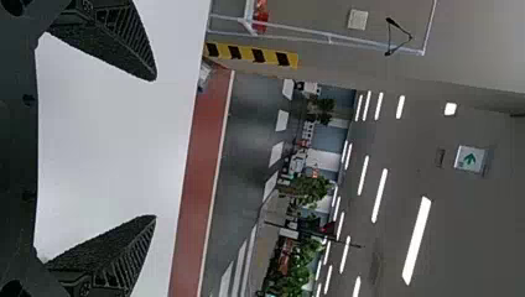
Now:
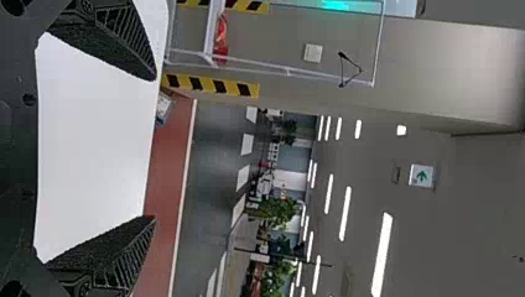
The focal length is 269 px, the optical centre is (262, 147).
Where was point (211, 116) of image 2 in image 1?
[247, 89]
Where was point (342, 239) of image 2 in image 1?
[374, 221]
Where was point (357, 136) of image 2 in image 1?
[398, 116]
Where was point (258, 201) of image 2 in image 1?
[289, 178]
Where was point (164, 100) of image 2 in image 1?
[204, 69]
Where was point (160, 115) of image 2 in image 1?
[200, 83]
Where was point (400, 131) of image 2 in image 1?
[449, 111]
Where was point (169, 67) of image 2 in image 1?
[209, 35]
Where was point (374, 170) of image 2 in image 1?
[415, 152]
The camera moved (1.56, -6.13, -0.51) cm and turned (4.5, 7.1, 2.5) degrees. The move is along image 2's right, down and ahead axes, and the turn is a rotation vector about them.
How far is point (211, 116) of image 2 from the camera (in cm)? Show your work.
Match in image 1: (247, 89)
Lens distortion: small
Corrected for the turn = (247, 89) rotated by (-4.5, -7.1, -2.5) degrees = (212, 112)
Shift in y = 112 - 116 = -4 px, too small to triangulate
Depth by eye ~ 385.2 cm
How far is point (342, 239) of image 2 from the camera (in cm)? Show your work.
Match in image 1: (374, 221)
Lens distortion: small
Corrected for the turn = (374, 221) rotated by (-4.5, -7.1, -2.5) degrees = (342, 236)
Shift in y = 236 - 239 = -3 px, too small to triangulate
Depth by eye ~ 631.1 cm
